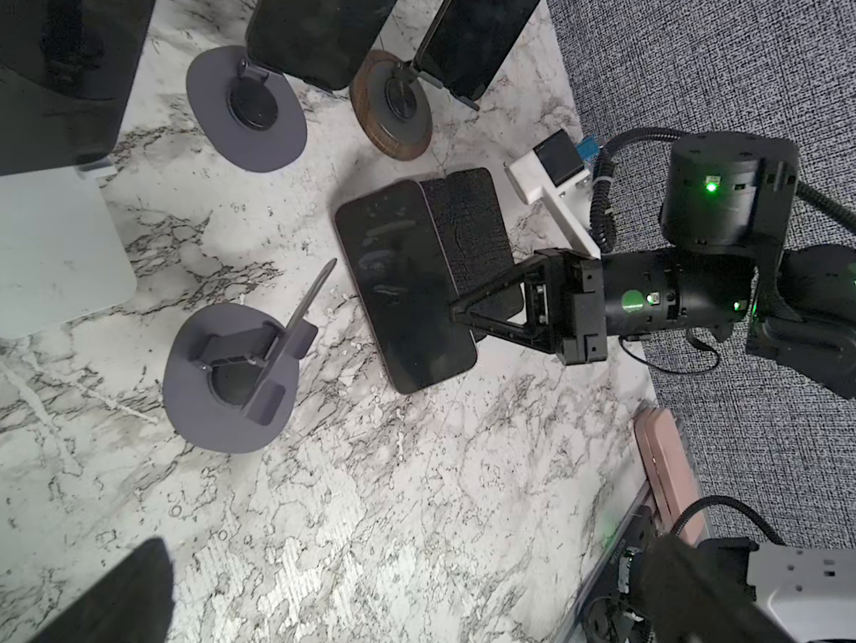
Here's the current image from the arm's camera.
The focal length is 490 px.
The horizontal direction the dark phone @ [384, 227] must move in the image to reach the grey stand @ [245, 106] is left.
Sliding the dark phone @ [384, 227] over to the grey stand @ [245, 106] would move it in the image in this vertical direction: up.
